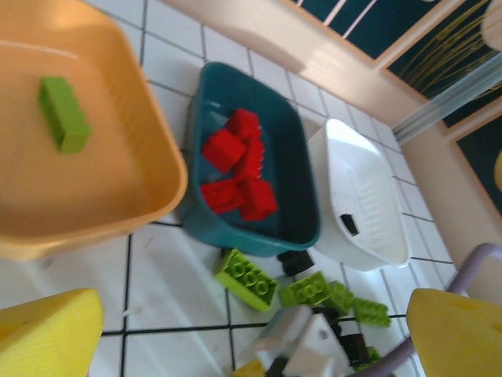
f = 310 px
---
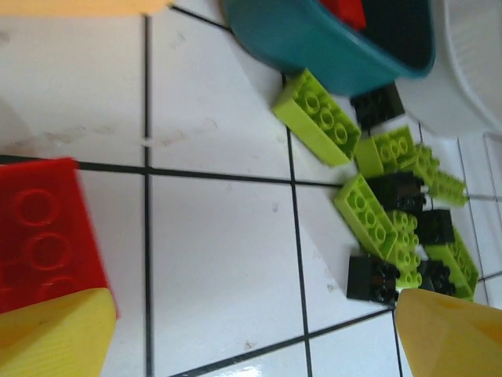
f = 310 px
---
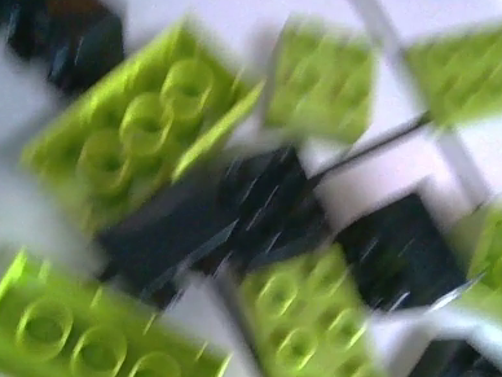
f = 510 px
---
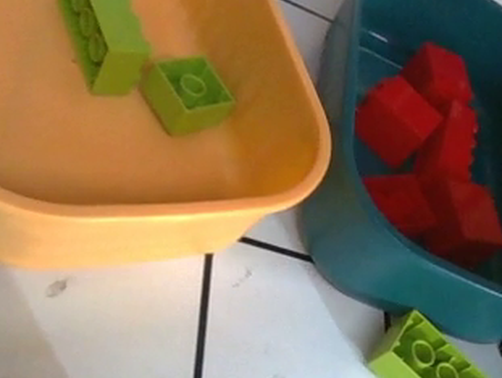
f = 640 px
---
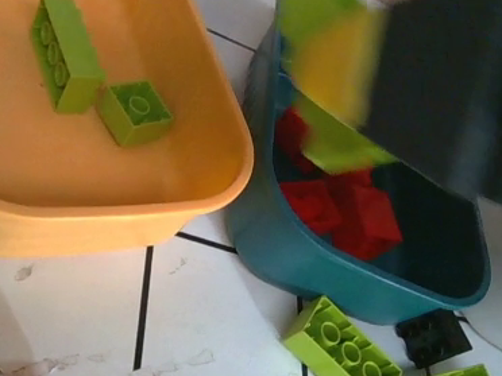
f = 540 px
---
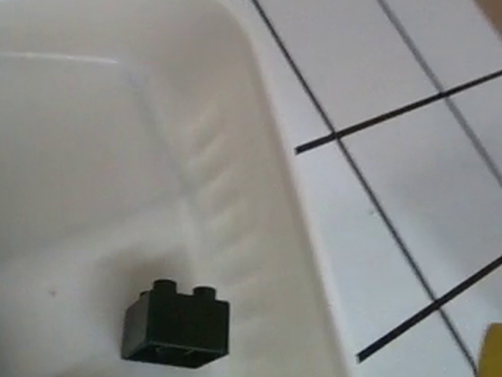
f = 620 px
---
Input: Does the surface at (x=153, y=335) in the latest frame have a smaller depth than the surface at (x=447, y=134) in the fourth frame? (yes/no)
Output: Yes.
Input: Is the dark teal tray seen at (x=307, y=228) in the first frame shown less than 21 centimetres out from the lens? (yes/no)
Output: No.
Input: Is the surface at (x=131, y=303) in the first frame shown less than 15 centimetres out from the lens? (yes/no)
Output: No.
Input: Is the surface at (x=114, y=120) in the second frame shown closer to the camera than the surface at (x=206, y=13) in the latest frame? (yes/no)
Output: Yes.
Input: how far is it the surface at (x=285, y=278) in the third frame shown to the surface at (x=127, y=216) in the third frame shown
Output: About 4.9 centimetres.
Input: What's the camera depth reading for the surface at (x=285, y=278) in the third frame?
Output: About 14.7 centimetres.
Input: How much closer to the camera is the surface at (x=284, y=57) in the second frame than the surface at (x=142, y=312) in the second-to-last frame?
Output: 6.9 centimetres.
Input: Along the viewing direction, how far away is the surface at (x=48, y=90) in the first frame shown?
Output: About 27.1 centimetres.
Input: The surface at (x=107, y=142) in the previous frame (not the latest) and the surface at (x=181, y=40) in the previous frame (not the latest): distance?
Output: About 7.6 centimetres.
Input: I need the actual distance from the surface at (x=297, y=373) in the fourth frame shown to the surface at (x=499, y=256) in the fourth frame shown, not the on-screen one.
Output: About 16.9 centimetres.
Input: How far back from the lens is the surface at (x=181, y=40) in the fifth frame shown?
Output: About 32.5 centimetres.
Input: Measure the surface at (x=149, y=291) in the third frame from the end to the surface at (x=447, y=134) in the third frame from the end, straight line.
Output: About 20.6 centimetres.
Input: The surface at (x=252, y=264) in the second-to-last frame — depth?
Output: About 30.7 centimetres.
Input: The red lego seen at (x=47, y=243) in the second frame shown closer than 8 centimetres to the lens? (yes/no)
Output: No.
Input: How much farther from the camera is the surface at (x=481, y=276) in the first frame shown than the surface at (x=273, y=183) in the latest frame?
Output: 43.8 centimetres.
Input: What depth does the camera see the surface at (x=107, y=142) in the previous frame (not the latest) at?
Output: About 31.0 centimetres.
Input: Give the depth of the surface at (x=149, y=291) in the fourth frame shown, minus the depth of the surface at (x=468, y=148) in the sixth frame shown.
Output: -11.2 centimetres.
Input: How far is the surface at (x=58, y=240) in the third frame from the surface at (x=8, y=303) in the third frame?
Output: About 2.5 centimetres.
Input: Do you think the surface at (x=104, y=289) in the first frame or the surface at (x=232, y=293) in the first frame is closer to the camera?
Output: The surface at (x=104, y=289) in the first frame.
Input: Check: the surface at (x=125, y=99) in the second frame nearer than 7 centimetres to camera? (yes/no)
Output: No.
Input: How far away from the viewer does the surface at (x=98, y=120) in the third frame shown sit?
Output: About 14.5 centimetres.
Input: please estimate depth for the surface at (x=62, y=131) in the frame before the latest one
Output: About 29.7 centimetres.
